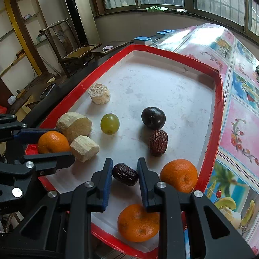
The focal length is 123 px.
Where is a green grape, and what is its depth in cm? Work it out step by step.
Pixel: (110, 124)
Edge pixels: (110, 113), (110, 134)
Apparent size = 134 - 113 = 21 px
Physical size: about 2.6 cm
Depth = focal length * physical size / apparent size = 123 * 2.6 / 21 = 15.2 cm
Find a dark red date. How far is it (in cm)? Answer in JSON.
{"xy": [125, 174], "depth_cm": 10.9}
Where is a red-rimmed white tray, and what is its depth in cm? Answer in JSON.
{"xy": [218, 112], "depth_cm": 12.8}
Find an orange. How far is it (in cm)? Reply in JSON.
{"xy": [53, 142], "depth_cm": 10.4}
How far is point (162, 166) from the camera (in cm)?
12.5
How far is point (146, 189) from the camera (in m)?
0.075
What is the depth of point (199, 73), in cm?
19.4
